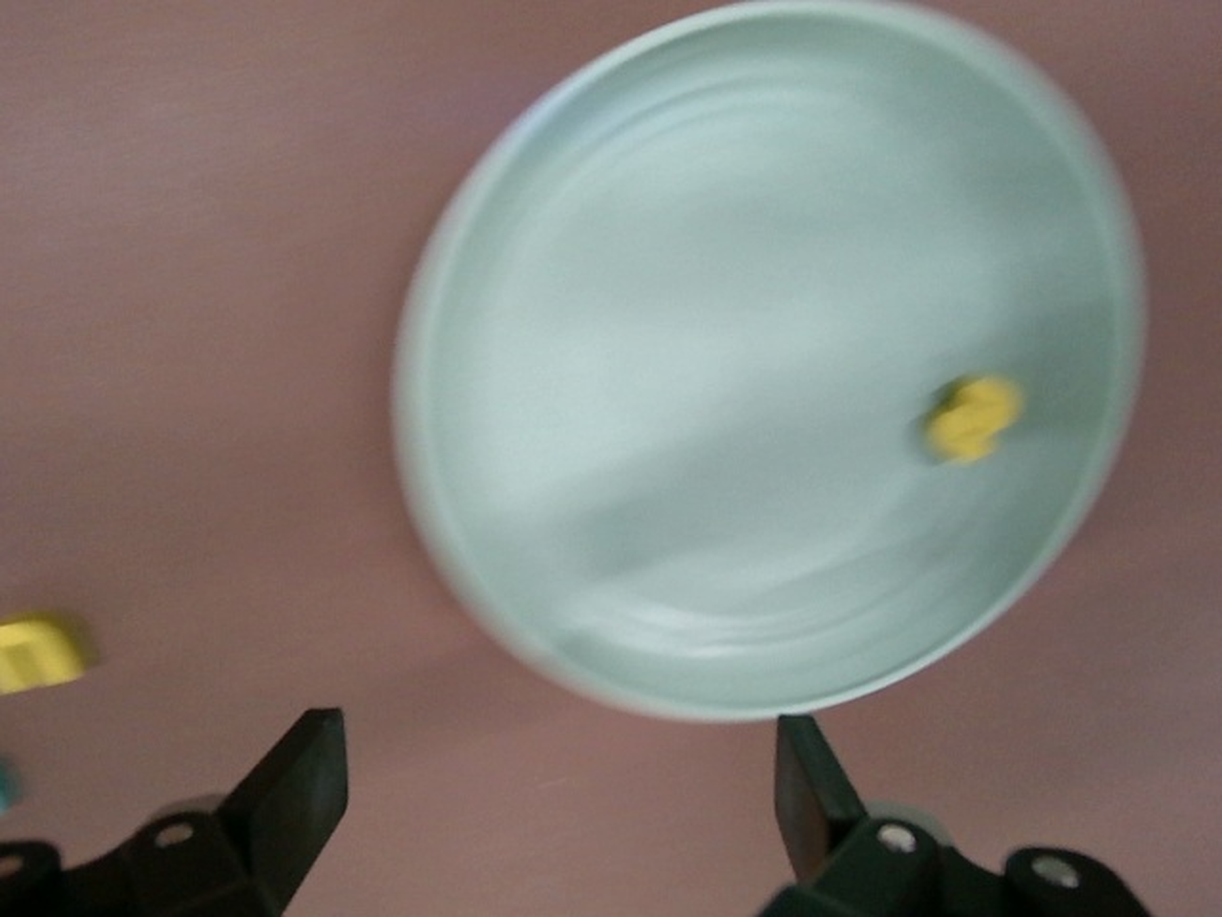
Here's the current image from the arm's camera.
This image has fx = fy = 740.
Which side of the frame should the arm head for if it wants to touch the blurred yellow letter: left or right? Right
Would the NumPy slice img[:, :img.shape[1] // 2] include the blurred yellow letter? No
